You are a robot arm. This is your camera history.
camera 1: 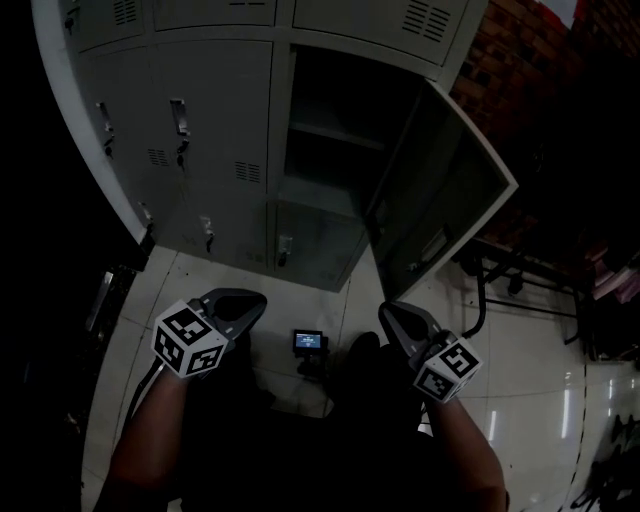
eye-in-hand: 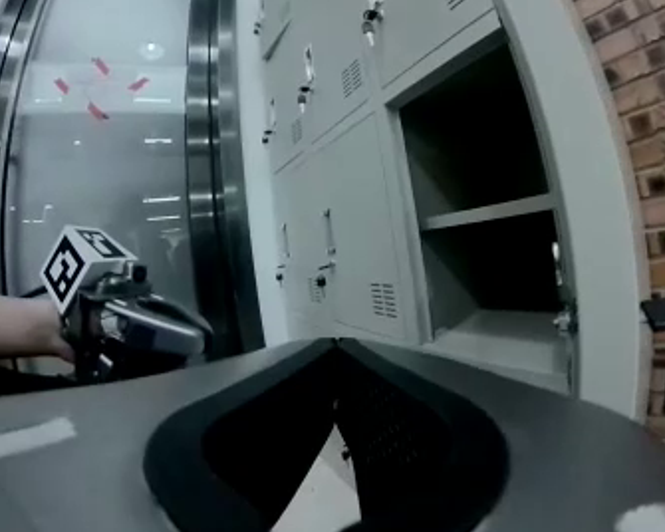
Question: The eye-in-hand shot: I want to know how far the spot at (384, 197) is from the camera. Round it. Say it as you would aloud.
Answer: fifty-three centimetres

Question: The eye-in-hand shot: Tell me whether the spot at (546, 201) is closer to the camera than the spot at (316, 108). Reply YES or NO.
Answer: YES

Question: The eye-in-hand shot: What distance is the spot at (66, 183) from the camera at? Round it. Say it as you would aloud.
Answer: eighty-three centimetres

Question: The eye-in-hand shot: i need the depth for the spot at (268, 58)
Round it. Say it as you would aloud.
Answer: eighty-seven centimetres

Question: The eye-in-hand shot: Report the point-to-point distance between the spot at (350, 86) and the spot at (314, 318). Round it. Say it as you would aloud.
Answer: sixty centimetres

